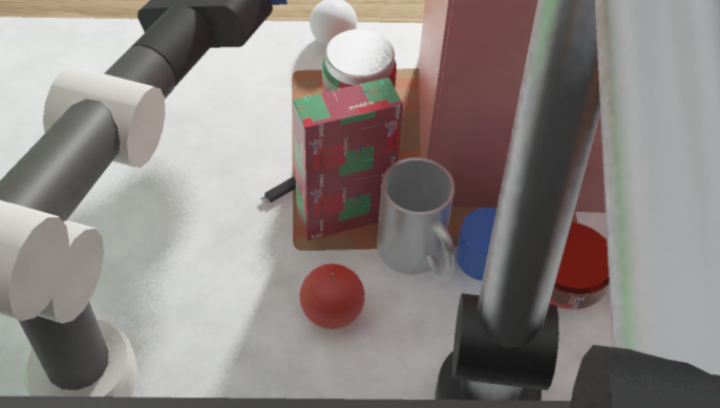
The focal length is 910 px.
If you measured from the camera, would the surface at (85,314) or the plug at (279,190) be closer?
The surface at (85,314).
How long would a straight line from the plug at (279,190) to the mug at (416,232) be?
17.8 cm.
Determine the additional camera distance of the ball at (332,20) over the mug at (416,232).
20.9 cm.
Measure the straight-line distance from the surface at (85,314) to the ball at (332,20).
48.6 cm.
Range to the box at (344,154)?
83.9 cm.
From this vantage point, how far off is the surface at (66,373)?
75.9 cm.
Is the surface at (640,17) or is the surface at (56,303) the farther one from the camera?
The surface at (56,303).
Depth to the surface at (601,9), please.
37.5 cm.
